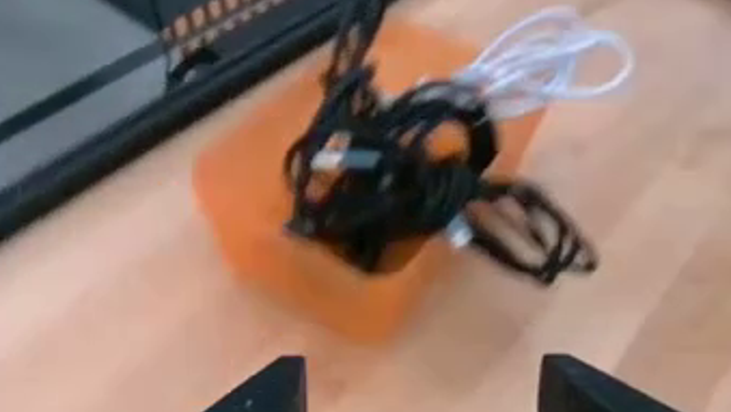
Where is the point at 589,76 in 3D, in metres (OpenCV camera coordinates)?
(0.161, -0.092, 0.515)

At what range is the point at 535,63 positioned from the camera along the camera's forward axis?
37.7 cm

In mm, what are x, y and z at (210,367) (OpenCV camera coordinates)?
(-77, 80, 339)

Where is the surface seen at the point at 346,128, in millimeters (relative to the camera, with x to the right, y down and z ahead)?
(-10, -37, 341)

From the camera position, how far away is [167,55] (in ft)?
6.095

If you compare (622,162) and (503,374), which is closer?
(503,374)

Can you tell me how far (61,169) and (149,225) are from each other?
0.063 m

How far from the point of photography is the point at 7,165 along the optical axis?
1609 millimetres

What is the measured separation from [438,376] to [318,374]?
60mm

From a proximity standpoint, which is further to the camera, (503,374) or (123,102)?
(123,102)

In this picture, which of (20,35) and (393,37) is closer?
(393,37)

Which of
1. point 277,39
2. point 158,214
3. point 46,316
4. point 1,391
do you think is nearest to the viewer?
point 1,391

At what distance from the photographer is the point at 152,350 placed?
0.344m

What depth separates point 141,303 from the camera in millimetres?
364

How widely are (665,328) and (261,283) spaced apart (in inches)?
8.47

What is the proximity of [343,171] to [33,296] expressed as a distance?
0.184 metres

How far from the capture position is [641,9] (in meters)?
0.577

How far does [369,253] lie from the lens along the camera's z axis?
0.315 metres

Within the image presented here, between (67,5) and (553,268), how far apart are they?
2031 mm

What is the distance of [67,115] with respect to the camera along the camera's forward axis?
1.722 meters

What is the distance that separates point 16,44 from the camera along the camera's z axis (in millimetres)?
1906

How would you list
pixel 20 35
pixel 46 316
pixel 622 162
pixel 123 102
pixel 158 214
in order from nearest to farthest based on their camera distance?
pixel 46 316
pixel 158 214
pixel 622 162
pixel 123 102
pixel 20 35

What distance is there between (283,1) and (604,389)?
2053mm
